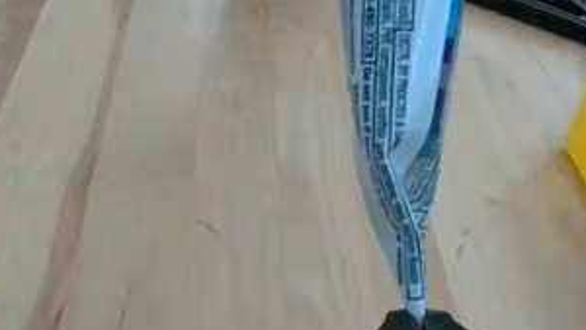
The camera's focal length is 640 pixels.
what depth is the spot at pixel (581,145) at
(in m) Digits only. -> 0.468
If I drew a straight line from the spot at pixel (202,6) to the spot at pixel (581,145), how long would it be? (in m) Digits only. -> 0.298
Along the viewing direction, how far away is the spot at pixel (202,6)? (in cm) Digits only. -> 46.0
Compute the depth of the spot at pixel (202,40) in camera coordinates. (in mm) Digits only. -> 428
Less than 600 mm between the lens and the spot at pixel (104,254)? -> Yes.
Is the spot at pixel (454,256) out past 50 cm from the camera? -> No.
